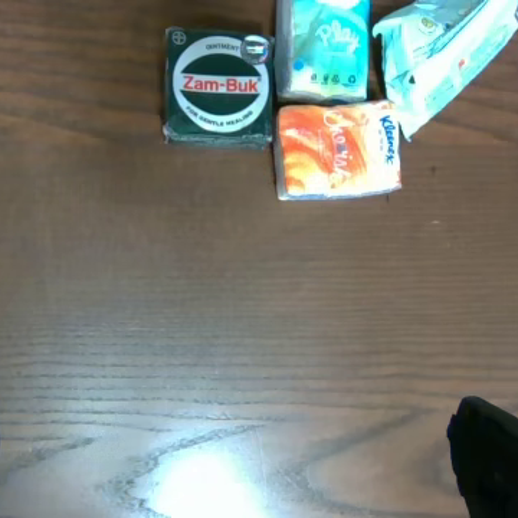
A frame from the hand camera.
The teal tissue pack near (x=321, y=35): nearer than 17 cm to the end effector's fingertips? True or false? false
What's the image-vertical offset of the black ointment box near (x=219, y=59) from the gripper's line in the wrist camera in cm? The black ointment box is 5.8 cm up.
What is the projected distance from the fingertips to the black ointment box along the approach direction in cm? About 22.2 cm.
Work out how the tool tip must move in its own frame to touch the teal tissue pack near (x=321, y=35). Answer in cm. It's 5.8 cm right, 7.1 cm up and 22.7 cm forward.
